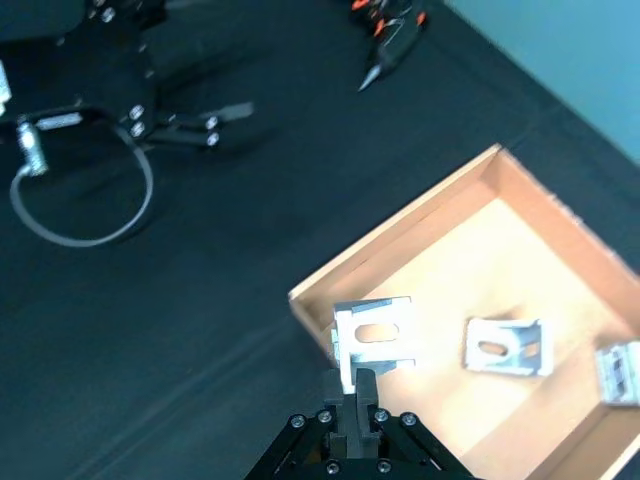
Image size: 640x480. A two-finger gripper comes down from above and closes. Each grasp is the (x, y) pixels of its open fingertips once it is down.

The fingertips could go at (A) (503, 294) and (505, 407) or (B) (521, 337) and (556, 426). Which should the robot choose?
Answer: A

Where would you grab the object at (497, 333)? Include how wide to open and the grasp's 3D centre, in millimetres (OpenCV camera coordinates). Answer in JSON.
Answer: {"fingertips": [[505, 391], [510, 309]], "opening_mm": 57, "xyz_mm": [132, 75, 273]}

